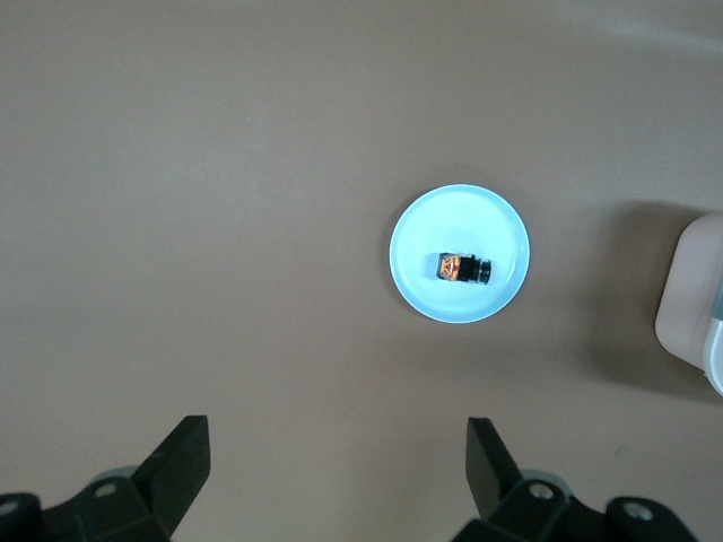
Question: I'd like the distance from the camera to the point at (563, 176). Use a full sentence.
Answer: The point at (563, 176) sits 585 millimeters from the camera.

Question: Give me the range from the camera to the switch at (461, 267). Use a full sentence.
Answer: The switch at (461, 267) has a depth from the camera of 569 millimeters.

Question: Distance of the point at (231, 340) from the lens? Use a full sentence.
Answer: The estimated depth of the point at (231, 340) from the camera is 623 millimeters.

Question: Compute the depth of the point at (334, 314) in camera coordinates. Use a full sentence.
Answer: The point at (334, 314) sits 615 millimeters from the camera.

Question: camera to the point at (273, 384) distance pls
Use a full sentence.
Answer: The z-distance from the camera to the point at (273, 384) is 628 millimeters.

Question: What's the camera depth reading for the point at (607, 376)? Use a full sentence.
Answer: The point at (607, 376) appears at a camera distance of 613 millimeters.

